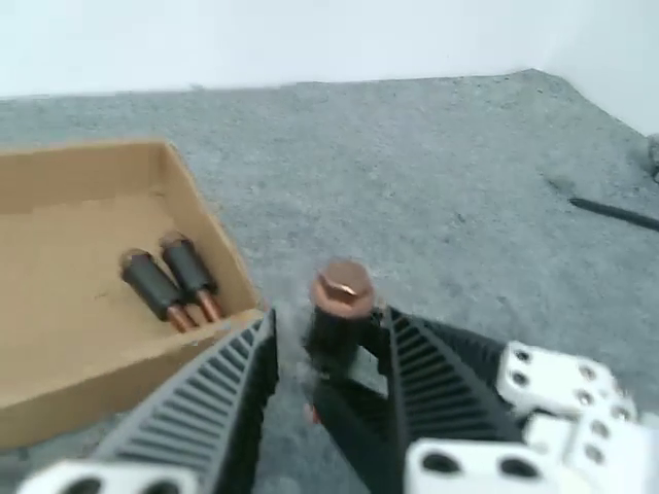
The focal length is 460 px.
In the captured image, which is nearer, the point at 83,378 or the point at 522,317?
the point at 83,378

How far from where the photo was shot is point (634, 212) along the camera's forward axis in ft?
1.44

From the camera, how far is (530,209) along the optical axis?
0.41 meters

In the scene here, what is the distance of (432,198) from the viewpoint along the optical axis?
0.39 m

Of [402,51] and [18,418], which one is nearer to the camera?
[18,418]

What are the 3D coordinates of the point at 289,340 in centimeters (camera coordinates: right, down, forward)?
(-2.1, 5.1, 26.0)

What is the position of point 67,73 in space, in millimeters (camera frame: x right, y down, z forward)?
(-208, -140, 372)

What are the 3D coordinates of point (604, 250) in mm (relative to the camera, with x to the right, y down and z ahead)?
(230, 1, 388)

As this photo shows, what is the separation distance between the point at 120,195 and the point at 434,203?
0.24 m

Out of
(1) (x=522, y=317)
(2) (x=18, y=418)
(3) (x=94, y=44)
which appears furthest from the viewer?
(3) (x=94, y=44)

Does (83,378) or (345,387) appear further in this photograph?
(83,378)

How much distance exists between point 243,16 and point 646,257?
40.6 centimetres

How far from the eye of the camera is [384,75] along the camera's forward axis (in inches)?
21.57

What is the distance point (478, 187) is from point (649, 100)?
1.118 feet

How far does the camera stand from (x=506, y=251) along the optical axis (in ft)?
1.18

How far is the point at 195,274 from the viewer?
0.838 feet

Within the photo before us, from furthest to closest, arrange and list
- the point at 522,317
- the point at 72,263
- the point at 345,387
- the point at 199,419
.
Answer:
1. the point at 522,317
2. the point at 72,263
3. the point at 345,387
4. the point at 199,419

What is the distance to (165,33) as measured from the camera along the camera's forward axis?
1.282 feet

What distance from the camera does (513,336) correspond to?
298 mm

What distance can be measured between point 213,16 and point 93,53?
0.10 meters

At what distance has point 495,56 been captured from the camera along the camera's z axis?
62.4cm

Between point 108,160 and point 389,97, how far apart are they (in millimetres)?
321

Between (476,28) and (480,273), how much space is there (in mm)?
379
